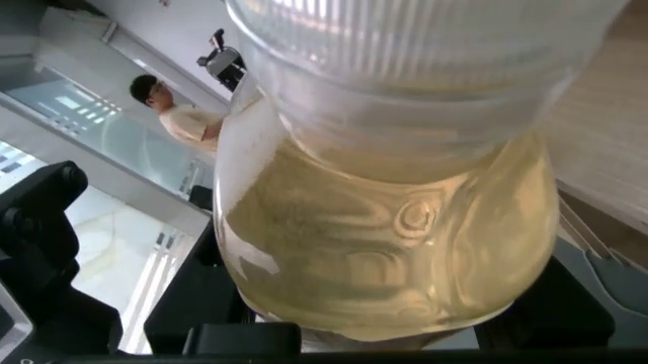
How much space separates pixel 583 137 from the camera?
50.6 cm

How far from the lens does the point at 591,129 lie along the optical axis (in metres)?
0.501

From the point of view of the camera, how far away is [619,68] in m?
0.519

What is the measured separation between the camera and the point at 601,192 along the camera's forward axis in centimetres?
44.4

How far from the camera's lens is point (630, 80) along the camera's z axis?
49.3 cm

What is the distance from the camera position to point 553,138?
1.792 feet
